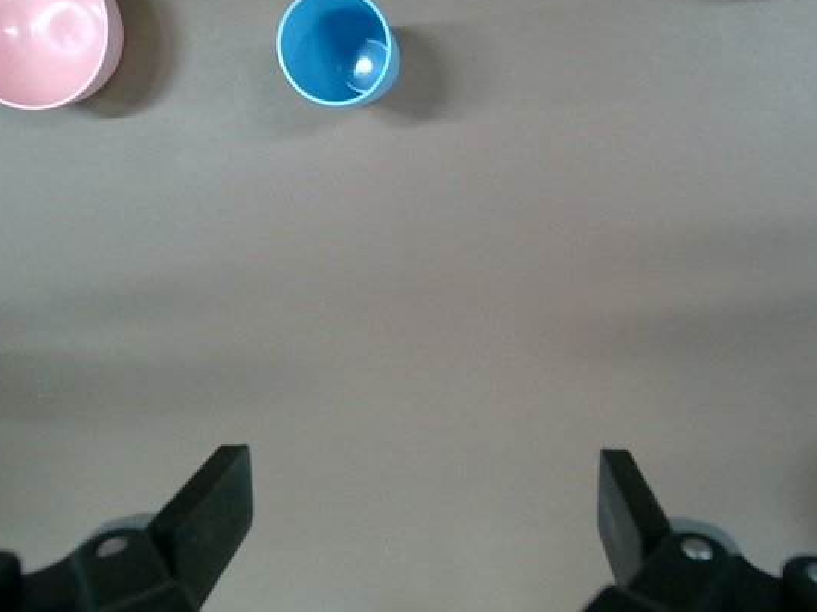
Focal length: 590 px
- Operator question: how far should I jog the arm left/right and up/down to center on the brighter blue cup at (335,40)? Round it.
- Move the gripper 9cm left and 19cm up.
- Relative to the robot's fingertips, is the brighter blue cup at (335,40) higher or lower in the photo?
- The brighter blue cup at (335,40) is higher in the photo.
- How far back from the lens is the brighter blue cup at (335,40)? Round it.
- Depth: 47cm.
